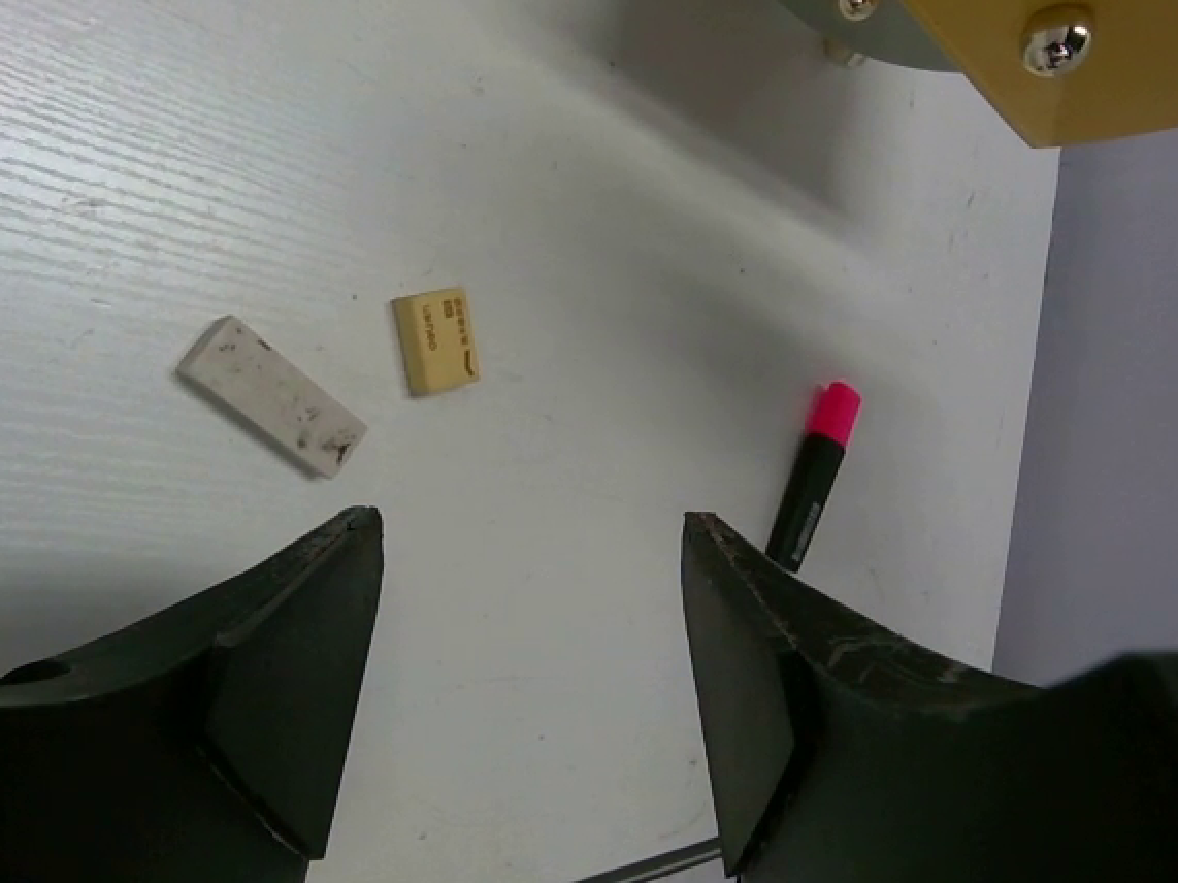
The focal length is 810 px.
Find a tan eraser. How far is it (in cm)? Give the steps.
Position in the image: (434, 320)
Opposite edges: (428, 294), (446, 387)
Apparent size = √((446 - 428)² + (387 - 294)²) = 95 px
Actual size ≈ 3.1 cm
Depth = focal length · actual size / apparent size = 810 · 3.1 / 95 = 26.4 cm
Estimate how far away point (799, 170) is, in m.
0.418
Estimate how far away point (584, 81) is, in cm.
31.6
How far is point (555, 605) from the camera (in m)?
0.329
